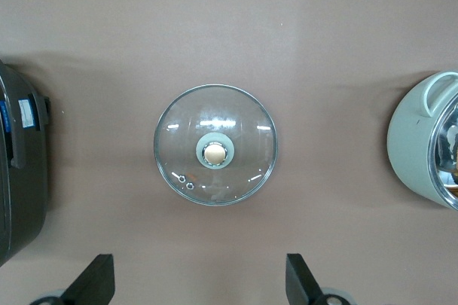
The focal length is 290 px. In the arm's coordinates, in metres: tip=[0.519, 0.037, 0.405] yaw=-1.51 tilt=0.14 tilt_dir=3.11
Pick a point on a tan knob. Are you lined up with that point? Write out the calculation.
Tan knob: pixel (214, 152)
Spot straight below the gripper: (216, 138)
Error right in the image ~ -0.003 m
Error up in the image ~ -0.022 m
Image right, in the arm's axes = (cos(yaw), sin(yaw)) = (cos(-1.51), sin(-1.51)) = (0.061, -0.998)
Image up, in the arm's axes = (-sin(yaw), cos(yaw)) = (0.998, 0.061)
Move = error right * image right + error up * image up = -0.003 * (0.061, -0.998) + (-0.022) * (0.998, 0.061) = (-0.022, 0.002) m
Target = tip + move = (0.519, 0.037) + (-0.022, 0.002) = (0.497, 0.039) m
Distance to move = sqrt((-0.022)**2 + 0.002**2) = 0.022 m
Lined up (within 0.02 m)? 0.022 >= 0.02, so no
